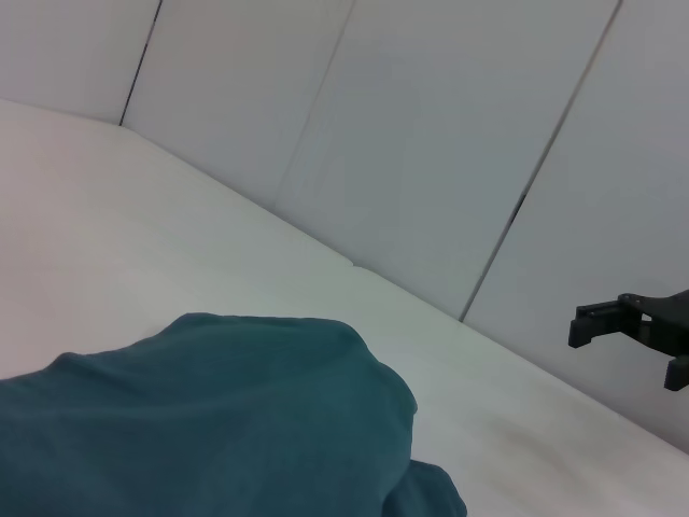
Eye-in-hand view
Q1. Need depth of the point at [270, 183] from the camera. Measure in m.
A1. The point at [270, 183] sits about 1.131 metres away.

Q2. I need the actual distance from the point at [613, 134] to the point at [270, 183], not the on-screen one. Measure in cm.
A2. It's about 55.0 centimetres.

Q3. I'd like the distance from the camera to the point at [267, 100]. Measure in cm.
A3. Estimated at 112.5 centimetres.

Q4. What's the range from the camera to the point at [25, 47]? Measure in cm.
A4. It's roughly 107.3 centimetres from the lens.

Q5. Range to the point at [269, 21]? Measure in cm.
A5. The point at [269, 21] sits about 111.5 centimetres away.

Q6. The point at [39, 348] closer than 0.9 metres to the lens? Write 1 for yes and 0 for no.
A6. 1

